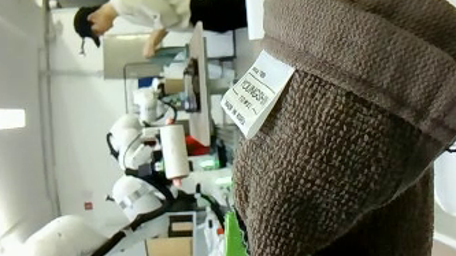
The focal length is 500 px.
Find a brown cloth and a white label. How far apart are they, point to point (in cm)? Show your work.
Brown cloth: at (399, 70), depth ~ 10.5 cm
White label: at (252, 97), depth ~ 12.1 cm
Gap across the image ~ 3.2 cm
Depth gap = 12.1 - 10.5 = 1.6 cm
Distance = sqrt(gap across the image**2 + depth gap**2) = sqrt(3.2**2 + 1.6**2) = 3.6 cm
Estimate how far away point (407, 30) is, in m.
0.105
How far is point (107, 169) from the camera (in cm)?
562.2
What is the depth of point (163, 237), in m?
3.212
